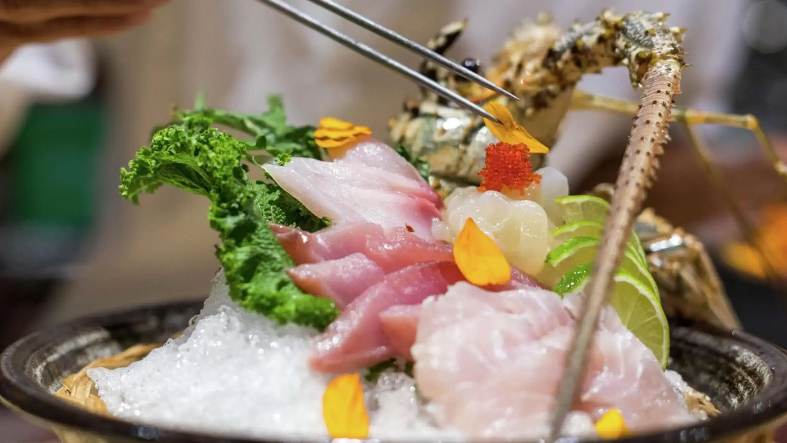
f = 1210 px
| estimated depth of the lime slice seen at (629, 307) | 39 cm |
